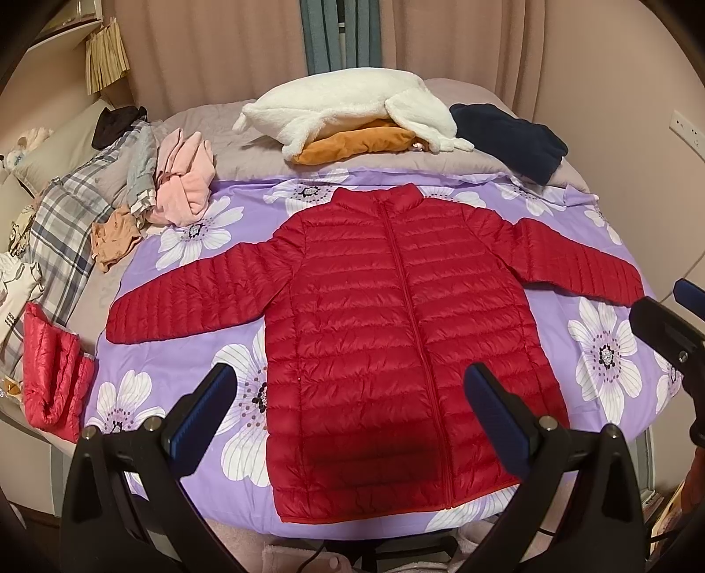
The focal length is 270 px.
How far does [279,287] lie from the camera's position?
1.406 feet

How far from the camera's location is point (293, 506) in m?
0.235

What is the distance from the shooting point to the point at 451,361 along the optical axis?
1.080 ft

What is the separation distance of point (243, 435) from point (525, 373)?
0.402 metres

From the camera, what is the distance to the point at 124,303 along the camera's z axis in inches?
16.84

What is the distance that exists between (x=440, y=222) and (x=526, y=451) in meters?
0.477

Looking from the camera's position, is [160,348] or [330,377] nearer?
[330,377]

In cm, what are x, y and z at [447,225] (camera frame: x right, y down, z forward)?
(17.9, -12.0, 48.2)

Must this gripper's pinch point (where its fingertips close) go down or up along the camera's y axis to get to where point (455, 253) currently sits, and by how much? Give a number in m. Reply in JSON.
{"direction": "up", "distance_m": 0.096}

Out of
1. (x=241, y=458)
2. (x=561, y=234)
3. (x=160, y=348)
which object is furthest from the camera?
(x=561, y=234)

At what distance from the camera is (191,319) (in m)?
0.412

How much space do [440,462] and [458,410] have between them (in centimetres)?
6.7

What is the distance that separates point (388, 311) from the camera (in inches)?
15.30

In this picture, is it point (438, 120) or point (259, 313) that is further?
point (438, 120)

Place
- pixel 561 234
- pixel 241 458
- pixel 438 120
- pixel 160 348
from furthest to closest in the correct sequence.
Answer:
pixel 438 120 → pixel 561 234 → pixel 160 348 → pixel 241 458

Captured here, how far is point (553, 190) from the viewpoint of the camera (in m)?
0.587

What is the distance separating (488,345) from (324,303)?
247 mm

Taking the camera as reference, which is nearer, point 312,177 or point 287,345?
point 287,345

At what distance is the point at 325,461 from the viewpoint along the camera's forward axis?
0.270 meters

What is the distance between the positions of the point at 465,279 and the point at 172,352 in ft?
1.682

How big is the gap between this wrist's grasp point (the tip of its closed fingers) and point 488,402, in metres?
0.068

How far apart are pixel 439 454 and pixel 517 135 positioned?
741mm

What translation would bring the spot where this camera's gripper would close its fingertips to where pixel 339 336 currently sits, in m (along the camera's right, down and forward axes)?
(-0.019, 0.030, 0.237)

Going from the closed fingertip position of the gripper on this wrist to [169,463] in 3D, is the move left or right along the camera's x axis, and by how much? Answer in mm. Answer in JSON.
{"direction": "left", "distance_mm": 55}

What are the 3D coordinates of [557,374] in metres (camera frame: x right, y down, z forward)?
(0.312, 0.131, 0.313)

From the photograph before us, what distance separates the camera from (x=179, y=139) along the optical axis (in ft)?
1.857

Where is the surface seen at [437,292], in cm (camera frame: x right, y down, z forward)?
(12.8, 0.6, 40.1)
